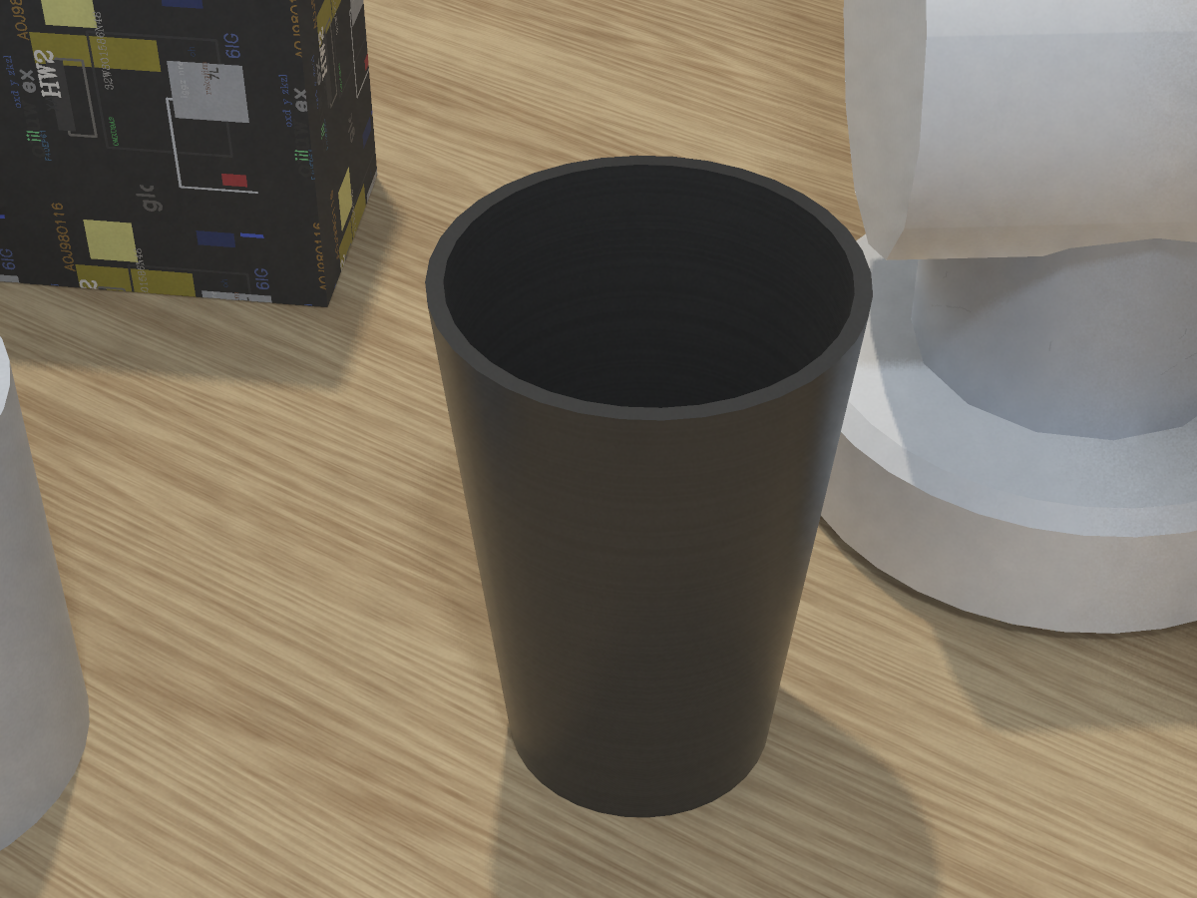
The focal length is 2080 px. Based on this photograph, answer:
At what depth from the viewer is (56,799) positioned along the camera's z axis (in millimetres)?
397

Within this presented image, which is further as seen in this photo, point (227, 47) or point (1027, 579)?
point (227, 47)

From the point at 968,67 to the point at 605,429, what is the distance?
9.7 cm

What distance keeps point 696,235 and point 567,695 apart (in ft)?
0.282

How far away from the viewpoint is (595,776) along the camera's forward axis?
38.7 cm

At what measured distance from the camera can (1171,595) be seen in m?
0.420

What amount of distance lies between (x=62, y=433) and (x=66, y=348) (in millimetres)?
32

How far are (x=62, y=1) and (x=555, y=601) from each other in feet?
0.671

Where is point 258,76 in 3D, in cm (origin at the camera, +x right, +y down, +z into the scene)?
(-7.7, -8.5, 47.3)

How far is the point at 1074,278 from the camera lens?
40.0 centimetres

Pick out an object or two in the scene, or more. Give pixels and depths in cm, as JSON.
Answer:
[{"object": "cup", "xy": [644, 505], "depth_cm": 33.0}]

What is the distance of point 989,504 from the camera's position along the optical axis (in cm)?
41.3

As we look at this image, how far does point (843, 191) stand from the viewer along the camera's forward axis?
0.555 m

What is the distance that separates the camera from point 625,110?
23.08 inches

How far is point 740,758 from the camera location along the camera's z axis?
393mm

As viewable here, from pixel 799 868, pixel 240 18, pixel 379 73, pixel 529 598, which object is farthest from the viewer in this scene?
pixel 379 73

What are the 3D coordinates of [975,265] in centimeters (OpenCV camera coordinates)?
(7.5, -3.6, 41.4)

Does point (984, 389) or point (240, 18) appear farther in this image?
point (240, 18)
